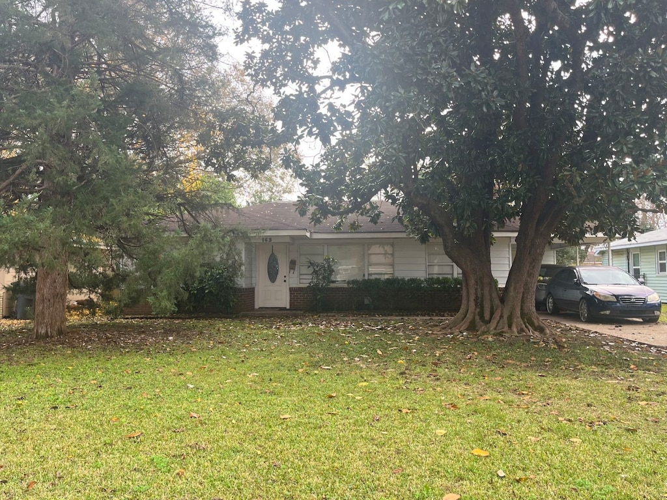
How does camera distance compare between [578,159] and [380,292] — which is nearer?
[578,159]

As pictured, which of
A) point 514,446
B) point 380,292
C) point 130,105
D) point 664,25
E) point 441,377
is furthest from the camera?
point 380,292

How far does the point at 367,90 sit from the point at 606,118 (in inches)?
155

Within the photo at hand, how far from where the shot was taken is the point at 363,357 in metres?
8.48

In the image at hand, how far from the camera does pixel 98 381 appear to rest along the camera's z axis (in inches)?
263

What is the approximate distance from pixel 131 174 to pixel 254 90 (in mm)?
3759

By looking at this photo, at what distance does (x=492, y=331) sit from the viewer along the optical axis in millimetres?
10758

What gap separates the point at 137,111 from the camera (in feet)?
33.3

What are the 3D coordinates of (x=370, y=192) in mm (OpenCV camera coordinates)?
(806, -1263, 11156)

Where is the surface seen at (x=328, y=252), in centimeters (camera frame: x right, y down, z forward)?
(-17, 8, 1731)

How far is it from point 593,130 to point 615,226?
300 cm

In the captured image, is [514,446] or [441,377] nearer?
[514,446]

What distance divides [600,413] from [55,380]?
6.56 metres

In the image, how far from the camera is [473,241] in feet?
37.3

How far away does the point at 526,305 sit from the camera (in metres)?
11.2

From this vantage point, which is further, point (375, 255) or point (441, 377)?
point (375, 255)

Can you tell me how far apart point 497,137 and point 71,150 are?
7.72 m

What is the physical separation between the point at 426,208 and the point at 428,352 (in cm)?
338

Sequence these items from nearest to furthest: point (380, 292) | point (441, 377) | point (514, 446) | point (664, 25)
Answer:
point (514, 446)
point (441, 377)
point (664, 25)
point (380, 292)

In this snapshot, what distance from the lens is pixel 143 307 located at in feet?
53.6

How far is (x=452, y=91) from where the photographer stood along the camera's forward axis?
8164mm

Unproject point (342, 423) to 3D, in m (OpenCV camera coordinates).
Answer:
(0.08, 1.61, 4.72)

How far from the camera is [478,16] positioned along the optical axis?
9234 millimetres
